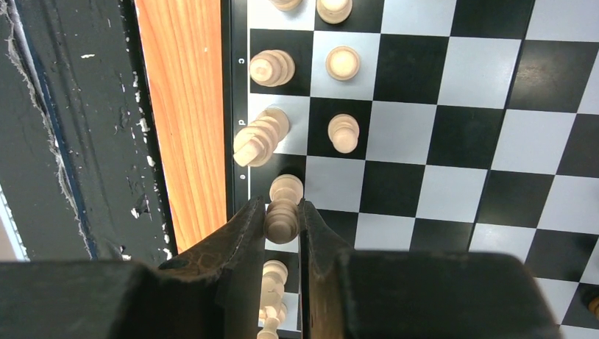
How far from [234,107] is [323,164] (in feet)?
0.186

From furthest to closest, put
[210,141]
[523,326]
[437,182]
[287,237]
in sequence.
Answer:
[210,141] → [437,182] → [287,237] → [523,326]

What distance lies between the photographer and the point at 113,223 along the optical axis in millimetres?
223

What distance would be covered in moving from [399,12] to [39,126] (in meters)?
0.225

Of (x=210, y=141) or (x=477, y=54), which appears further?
(x=210, y=141)

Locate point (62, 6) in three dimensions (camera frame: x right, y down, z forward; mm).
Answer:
(-135, -93, 176)

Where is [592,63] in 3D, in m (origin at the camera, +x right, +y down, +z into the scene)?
(0.133, -0.048, 0.144)

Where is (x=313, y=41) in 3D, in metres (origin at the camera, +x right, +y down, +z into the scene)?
(0.007, -0.062, 0.153)

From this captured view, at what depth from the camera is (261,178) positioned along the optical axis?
0.591 feet

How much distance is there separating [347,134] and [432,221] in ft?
0.259

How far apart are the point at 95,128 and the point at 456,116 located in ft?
0.701

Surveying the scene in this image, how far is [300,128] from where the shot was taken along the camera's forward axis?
0.168 metres

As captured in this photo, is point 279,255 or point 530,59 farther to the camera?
point 279,255

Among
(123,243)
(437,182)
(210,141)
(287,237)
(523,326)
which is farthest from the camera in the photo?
(123,243)

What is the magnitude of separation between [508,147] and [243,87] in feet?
0.455

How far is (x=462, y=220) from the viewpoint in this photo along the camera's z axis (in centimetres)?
17.6

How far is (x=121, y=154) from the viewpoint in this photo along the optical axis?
0.204 m

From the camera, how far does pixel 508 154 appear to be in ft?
0.529

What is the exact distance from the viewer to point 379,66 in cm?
15.3

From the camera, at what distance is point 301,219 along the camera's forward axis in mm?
114

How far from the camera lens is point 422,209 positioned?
17.6cm

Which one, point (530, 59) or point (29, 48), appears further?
point (29, 48)

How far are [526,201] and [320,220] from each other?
0.127m
